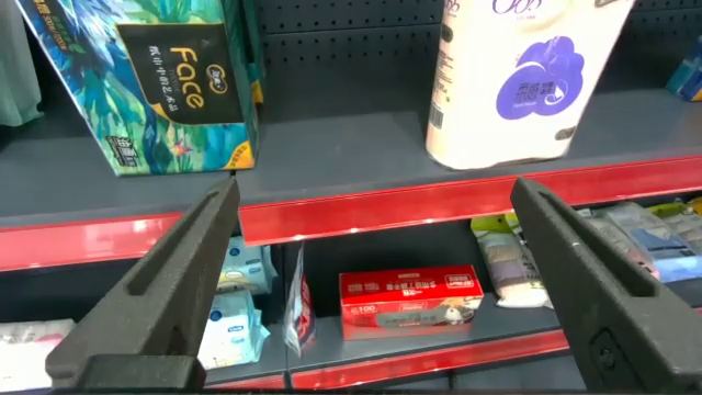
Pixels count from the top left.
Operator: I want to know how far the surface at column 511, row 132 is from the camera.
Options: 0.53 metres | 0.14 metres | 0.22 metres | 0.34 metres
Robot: 0.34 metres
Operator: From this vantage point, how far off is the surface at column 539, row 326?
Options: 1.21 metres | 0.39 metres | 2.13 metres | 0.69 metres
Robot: 0.69 metres
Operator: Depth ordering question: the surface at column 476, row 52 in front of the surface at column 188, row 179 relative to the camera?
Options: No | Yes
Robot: Yes
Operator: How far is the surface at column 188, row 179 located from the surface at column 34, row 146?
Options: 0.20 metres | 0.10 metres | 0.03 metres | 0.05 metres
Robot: 0.20 metres
